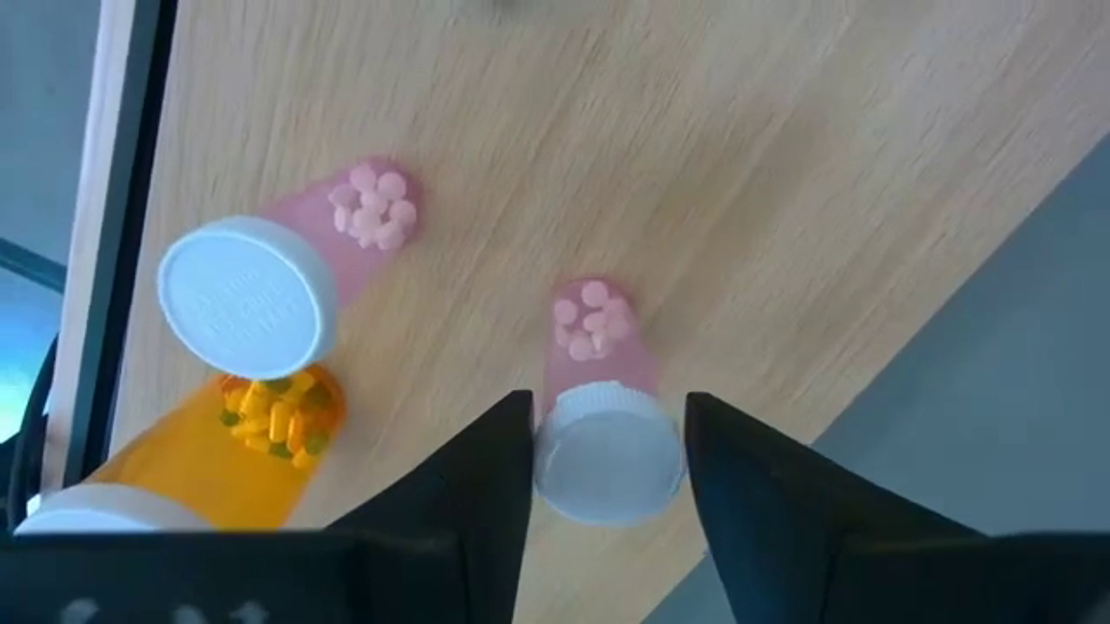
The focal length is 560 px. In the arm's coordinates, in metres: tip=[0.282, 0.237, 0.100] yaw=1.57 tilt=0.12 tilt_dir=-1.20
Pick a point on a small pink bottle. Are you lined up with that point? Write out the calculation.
Small pink bottle: pixel (611, 468)
Where the gripper would land: (611, 414)
Gap right in the picture: about 0.000 m
Gap up in the picture: about -0.001 m
Picture right, in the arm's axes = (cos(yaw), sin(yaw)) = (cos(1.57), sin(1.57)) = (0.001, 1.000)
Picture up, in the arm's axes = (-sin(yaw), cos(yaw)) = (-1.000, 0.001)
Move = gap right * picture right + gap up * picture up = 0.000 * (0.001, 1.000) + (-0.001) * (-1.000, 0.001) = (0.001, 0.000) m
Goal = tip + move = (0.282, 0.237) + (0.001, 0.000) = (0.283, 0.237) m
Length of the move = sqrt(0.001^2 + 0.000^2) = 0.001 m
Lined up (within 0.02 m)? 0.001 < 0.02, so yes
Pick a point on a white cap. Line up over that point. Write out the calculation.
White cap: pixel (248, 297)
Where the gripper would land: (611, 414)
Gap right in the picture: about -0.056 m
Gap up in the picture: about 0.030 m
Picture right, in the arm's axes = (cos(yaw), sin(yaw)) = (cos(1.57), sin(1.57)) = (0.001, 1.000)
Picture up, in the arm's axes = (-sin(yaw), cos(yaw)) = (-1.000, 0.001)
Move = gap right * picture right + gap up * picture up = -0.056 * (0.001, 1.000) + 0.030 * (-1.000, 0.001) = (-0.030, -0.056) m
Goal = tip + move = (0.282, 0.237) + (-0.030, -0.056) = (0.252, 0.181) m
Length of the move = sqrt((-0.030)^2 + (-0.056)^2) = 0.064 m
Lined up to begin with (within 0.02 m)? 0.064 >= 0.02, so no
